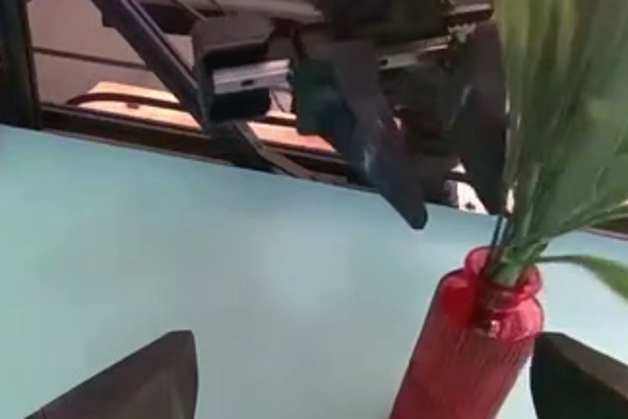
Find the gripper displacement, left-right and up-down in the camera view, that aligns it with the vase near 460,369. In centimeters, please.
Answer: Right: 5.9 cm, then down: 9.6 cm.
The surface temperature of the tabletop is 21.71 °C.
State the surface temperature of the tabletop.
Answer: It is 21.71 °C.
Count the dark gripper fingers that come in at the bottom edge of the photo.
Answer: There are two.
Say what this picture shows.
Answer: A red vase with green leaves stands on a pale blue surface between two dark gripper fingers, with black machinery behind it.
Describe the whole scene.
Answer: A red, bottle-shaped vase holding long green leaves stands on a pale blue surface. Behind it is dark mechanical equipment with angled, pointed parts and metal rods. Two dark gripper fingers reach into view from the bottom corners.
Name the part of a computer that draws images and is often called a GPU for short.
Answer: Graphics processing unit
